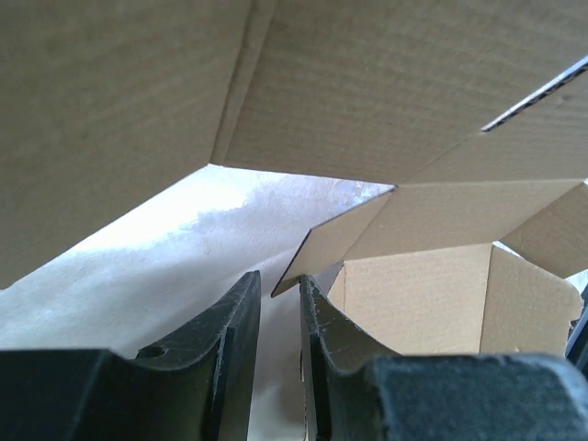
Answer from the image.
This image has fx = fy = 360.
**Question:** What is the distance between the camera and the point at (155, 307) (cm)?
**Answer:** 15.6 cm

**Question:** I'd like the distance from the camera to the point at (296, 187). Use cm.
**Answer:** 21.4 cm

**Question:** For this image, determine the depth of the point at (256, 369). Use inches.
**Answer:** 7.0 in

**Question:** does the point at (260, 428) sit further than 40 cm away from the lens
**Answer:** no

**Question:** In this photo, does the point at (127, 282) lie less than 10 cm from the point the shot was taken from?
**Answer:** no

